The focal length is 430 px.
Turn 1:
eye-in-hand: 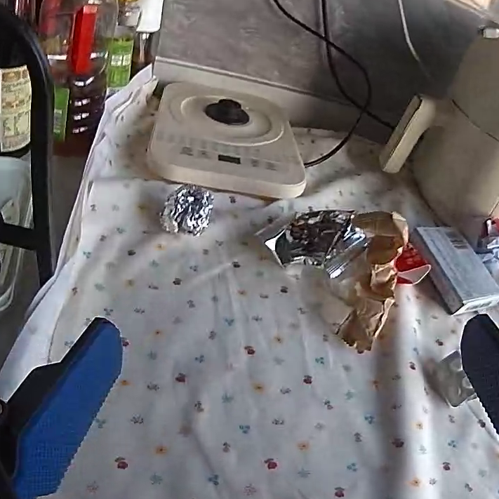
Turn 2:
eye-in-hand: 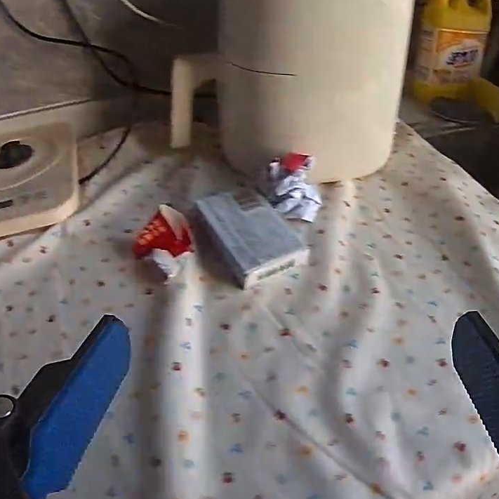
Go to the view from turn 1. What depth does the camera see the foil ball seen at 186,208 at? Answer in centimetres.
The foil ball seen at 186,208 appears at a camera distance of 36 centimetres.
